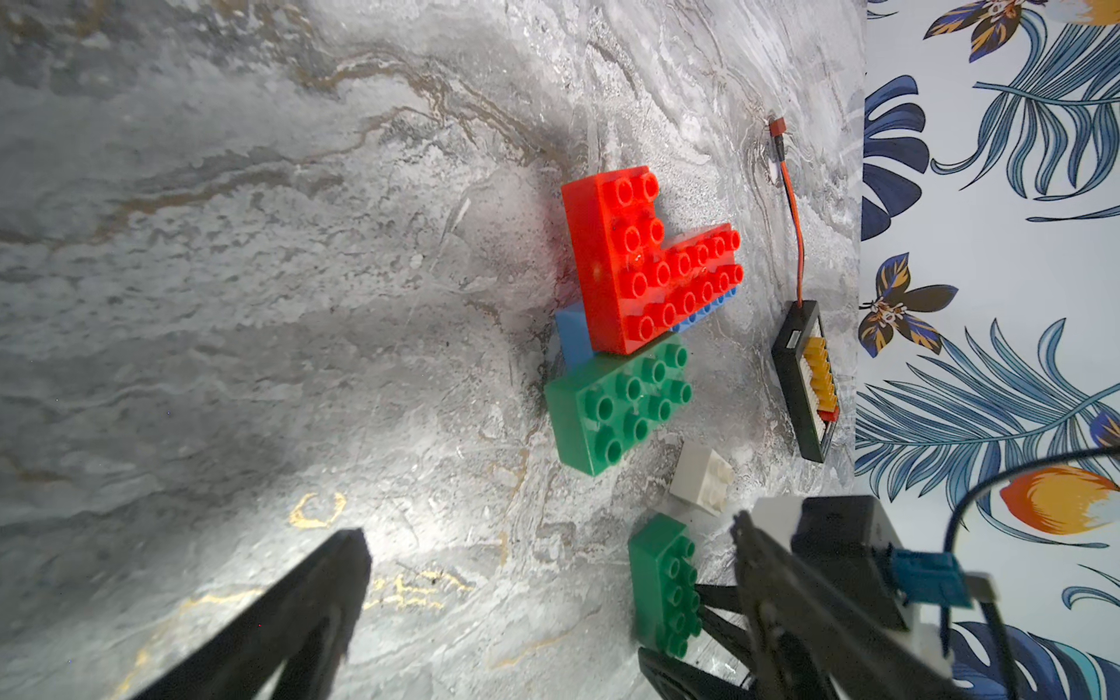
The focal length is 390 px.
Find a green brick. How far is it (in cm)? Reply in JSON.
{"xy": [612, 402], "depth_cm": 13.8}
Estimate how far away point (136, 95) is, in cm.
9.0
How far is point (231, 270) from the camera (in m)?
0.10
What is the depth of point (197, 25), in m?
0.10
